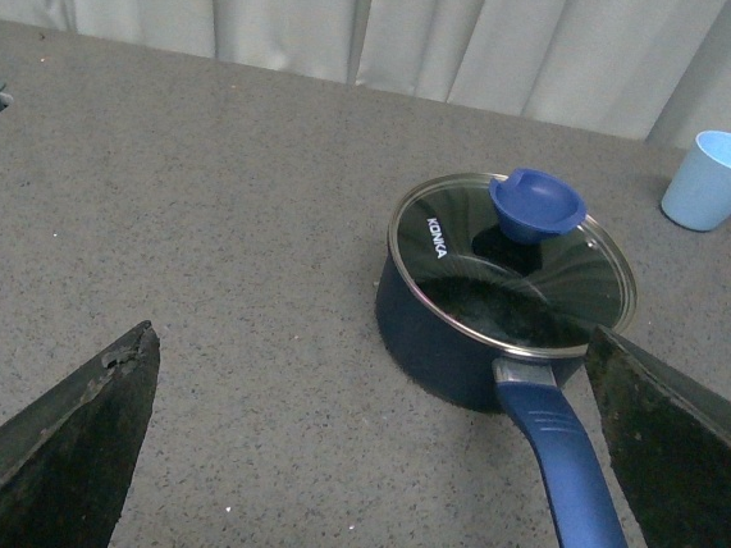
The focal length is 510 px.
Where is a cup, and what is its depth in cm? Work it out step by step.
Pixel: (695, 202)
Opposite edges: (695, 138), (695, 229)
Size in pixels = 229 - 138 = 91 px
Real size ≈ 9.4 cm
Distance = focal length × real size / size in pixels = 510 × 9.4 / 91 = 52.7 cm
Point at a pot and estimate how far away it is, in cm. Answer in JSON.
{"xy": [488, 316], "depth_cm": 30.4}
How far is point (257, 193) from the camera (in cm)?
49.8
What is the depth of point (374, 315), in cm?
40.4
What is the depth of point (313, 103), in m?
0.64
